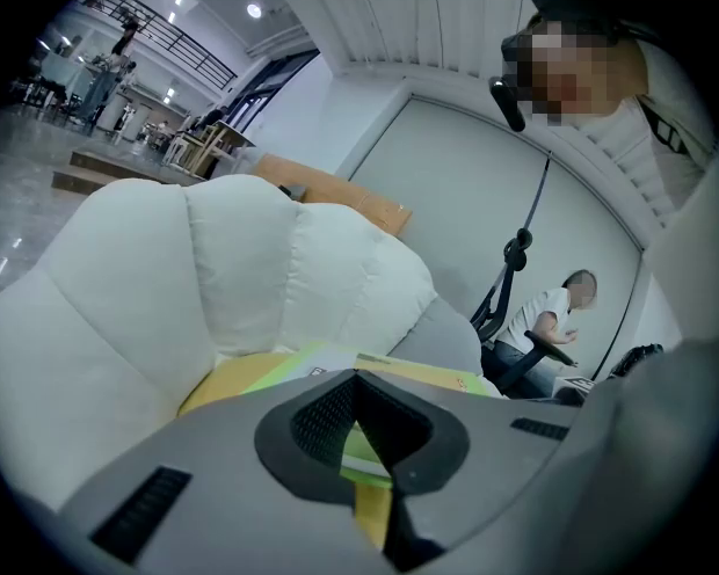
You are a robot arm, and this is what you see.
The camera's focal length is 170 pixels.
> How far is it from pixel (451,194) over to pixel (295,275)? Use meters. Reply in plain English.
The actual distance between pixel (451,194) and pixel (295,275) is close to 1.56 m.
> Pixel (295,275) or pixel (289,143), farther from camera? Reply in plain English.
Of pixel (295,275) and pixel (289,143), the one with the larger depth is pixel (289,143).
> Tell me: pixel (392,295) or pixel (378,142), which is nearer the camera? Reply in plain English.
Between pixel (392,295) and pixel (378,142), the one that comes first in depth is pixel (392,295).
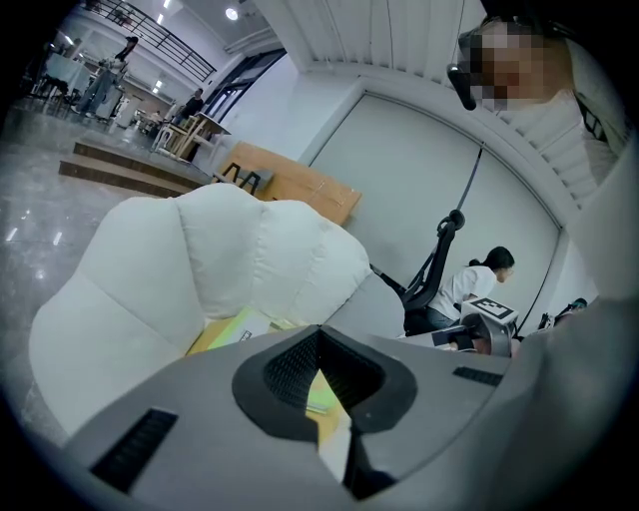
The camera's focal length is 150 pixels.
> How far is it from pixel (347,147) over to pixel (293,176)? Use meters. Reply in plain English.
The actual distance between pixel (347,147) and pixel (293,176) is close to 0.74 m.
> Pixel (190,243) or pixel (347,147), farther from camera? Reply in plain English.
Of pixel (190,243) and pixel (347,147), the one with the larger depth is pixel (347,147).
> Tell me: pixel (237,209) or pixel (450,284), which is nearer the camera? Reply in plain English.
Between pixel (237,209) and pixel (450,284), the one that comes first in depth is pixel (237,209).
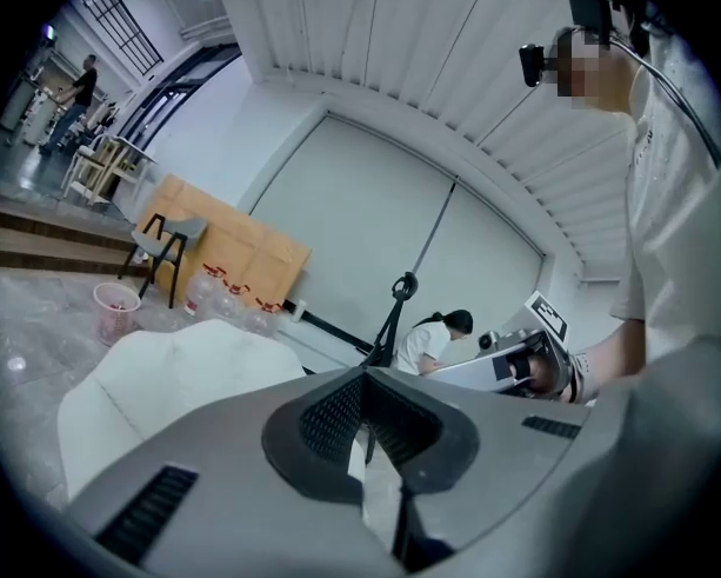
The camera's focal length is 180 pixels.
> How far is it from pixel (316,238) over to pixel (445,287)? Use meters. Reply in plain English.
The actual distance between pixel (316,238) and pixel (445,287) is close to 1.30 m.
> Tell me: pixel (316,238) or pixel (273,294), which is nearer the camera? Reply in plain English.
Between pixel (316,238) and pixel (273,294), the one that comes first in depth is pixel (273,294).
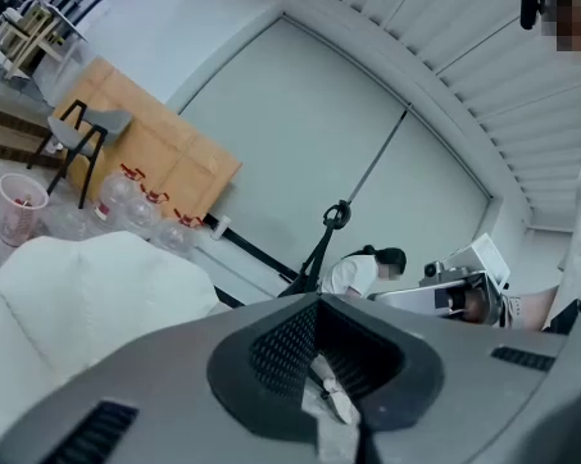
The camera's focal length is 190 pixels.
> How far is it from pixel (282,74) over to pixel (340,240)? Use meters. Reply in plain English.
The actual distance between pixel (282,74) and pixel (340,240) is close to 1.57 m.
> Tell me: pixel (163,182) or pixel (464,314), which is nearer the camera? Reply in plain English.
Between pixel (163,182) and pixel (464,314), the one that comes first in depth is pixel (464,314).
